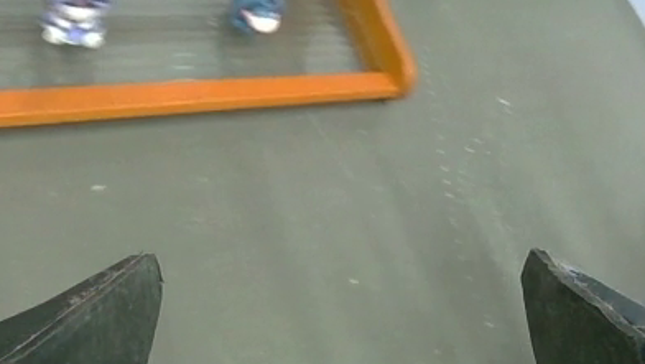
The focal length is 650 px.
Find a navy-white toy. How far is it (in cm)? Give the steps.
Location: (257, 7)
Edges: (231, 4), (283, 4)
Size in the image = 283 - 231 = 52 px
Actual size ≈ 3.7 cm
Distance from the camera = focal length · actual size / size in the image = 650 · 3.7 / 52 = 46.2 cm
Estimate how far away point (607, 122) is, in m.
0.654
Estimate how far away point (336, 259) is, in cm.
42.3
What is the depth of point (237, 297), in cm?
37.9
